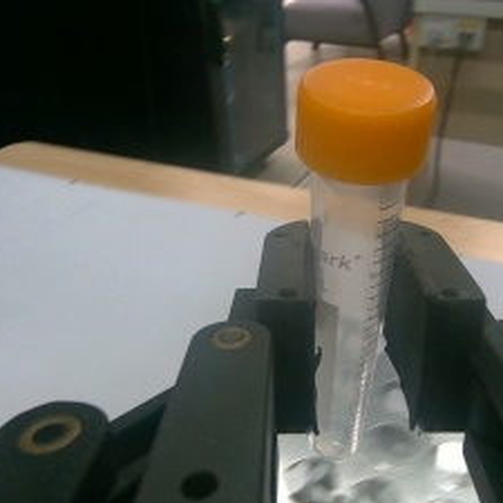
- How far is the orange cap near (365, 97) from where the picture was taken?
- 6.6 centimeters
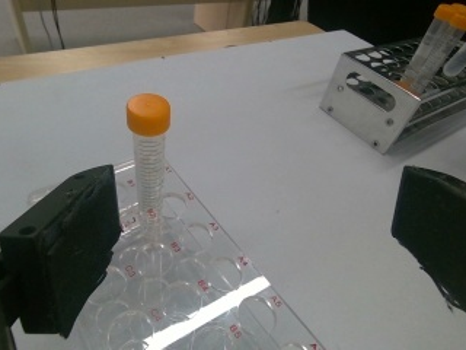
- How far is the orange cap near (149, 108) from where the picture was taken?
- 14.8 centimeters
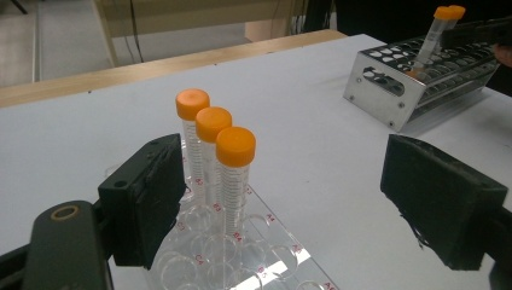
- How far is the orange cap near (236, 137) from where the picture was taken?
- 13.6 centimeters
